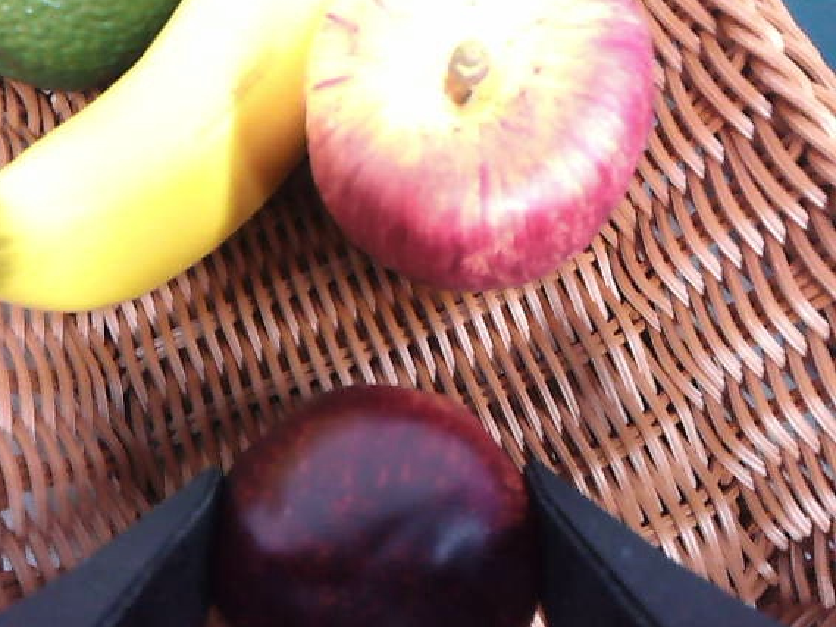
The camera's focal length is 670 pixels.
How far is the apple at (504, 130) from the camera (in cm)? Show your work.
Real size ~ 6.4 cm
Endpoints: (306, 130), (651, 130)
Size in the image = 651 - 306 = 345 px
Depth = focal length * real size / size in the image = 670 * 6.4 / 345 = 12.4 cm
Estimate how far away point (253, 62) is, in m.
0.145
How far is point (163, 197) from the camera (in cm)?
13.6
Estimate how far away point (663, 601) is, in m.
0.077
